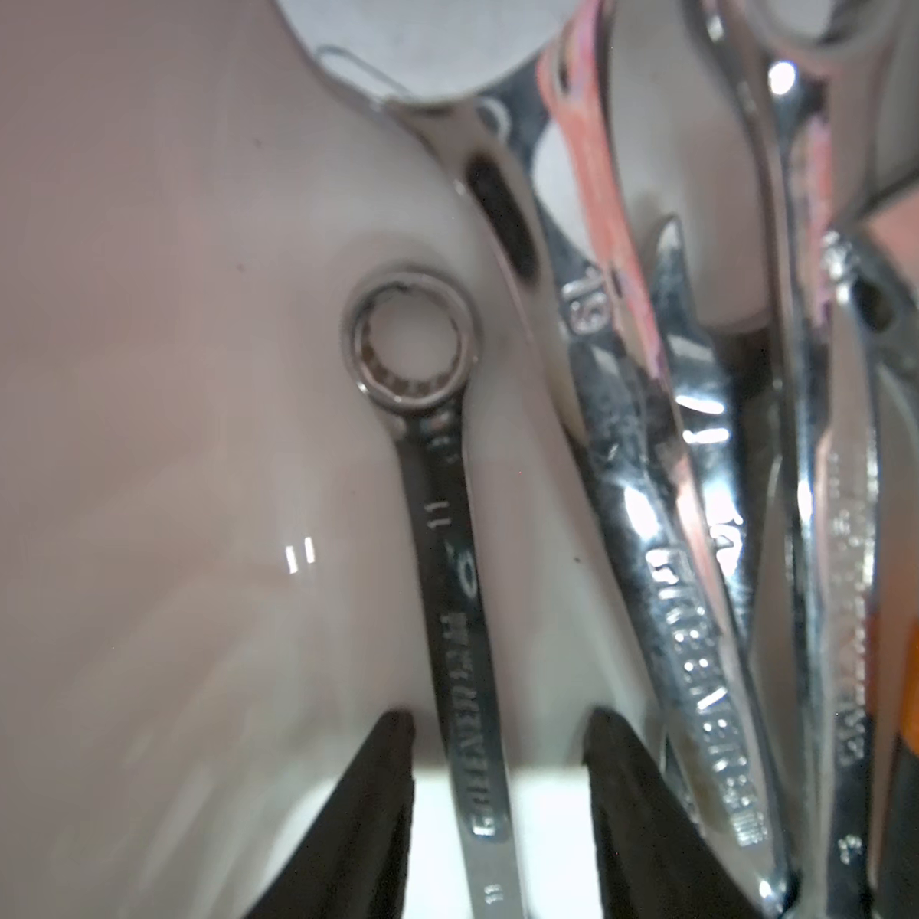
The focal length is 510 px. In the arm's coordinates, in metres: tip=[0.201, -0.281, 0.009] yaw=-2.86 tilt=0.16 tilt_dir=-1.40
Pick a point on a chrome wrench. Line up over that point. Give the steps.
Chrome wrench: at (417, 407)
Where the gripper would land: (497, 743)
Gap right in the picture ≈ -0.011 m
Gap up in the picture ≈ 0.059 m
Picture right, in the arm's axes = (cos(yaw), sin(yaw)) = (cos(-2.86), sin(-2.86)) = (-0.961, -0.278)
Picture up, in the arm's axes = (-sin(yaw), cos(yaw)) = (0.278, -0.961)
Move = gap right · picture right + gap up · picture up = -0.011 · (-0.961, -0.278) + 0.059 · (0.278, -0.961) = (0.027, -0.054) m
New position = tip + move = (0.201, -0.281) + (0.027, -0.054) = (0.228, -0.335) m
Length of the move = √(0.027² + (-0.054)²) = 0.060 m
Lined up already (within 0.02 m)? 0.060 ≥ 0.02, so no
